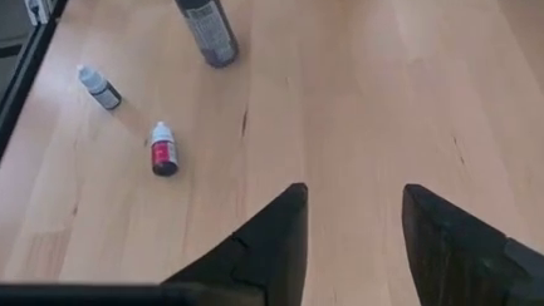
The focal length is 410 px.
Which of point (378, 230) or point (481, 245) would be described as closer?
point (481, 245)

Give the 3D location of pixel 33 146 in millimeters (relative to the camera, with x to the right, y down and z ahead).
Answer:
(-217, -7, 397)

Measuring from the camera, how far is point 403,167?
29.3 centimetres

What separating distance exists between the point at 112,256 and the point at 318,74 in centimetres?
22.0

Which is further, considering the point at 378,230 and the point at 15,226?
the point at 15,226

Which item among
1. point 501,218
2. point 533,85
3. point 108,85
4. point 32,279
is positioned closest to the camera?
point 501,218

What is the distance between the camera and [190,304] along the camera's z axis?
3.8 cm

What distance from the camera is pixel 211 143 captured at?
13.73 inches

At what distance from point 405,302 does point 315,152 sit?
0.127m

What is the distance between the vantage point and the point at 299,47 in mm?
383

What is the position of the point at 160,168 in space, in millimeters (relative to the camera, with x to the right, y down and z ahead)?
(-87, 12, 333)

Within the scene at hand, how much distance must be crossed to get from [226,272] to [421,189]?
0.057 m

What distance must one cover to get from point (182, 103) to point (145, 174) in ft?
0.245

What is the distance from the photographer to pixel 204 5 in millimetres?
322

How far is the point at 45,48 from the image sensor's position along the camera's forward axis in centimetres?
48.0

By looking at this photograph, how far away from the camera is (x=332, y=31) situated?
0.383m

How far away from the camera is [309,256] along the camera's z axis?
0.913ft
